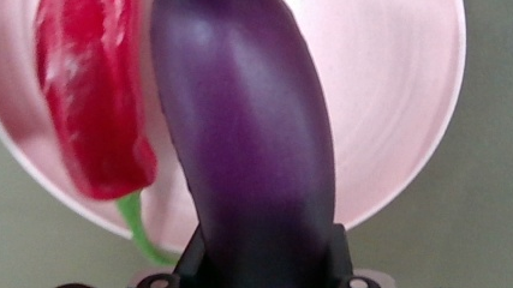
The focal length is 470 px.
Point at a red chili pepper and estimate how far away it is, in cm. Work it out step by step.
Location: (93, 25)
Opposite edges: (36, 69), (138, 59)
Apparent span = √((138 − 36)² + (69 − 59)²) = 102 px
Physical span ≈ 3.8 cm
Distance from the camera = focal length × physical span ÷ apparent span = 470 × 3.8 ÷ 102 = 17.5 cm
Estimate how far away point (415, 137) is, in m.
0.207
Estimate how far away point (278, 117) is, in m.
0.108
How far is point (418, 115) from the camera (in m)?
0.204
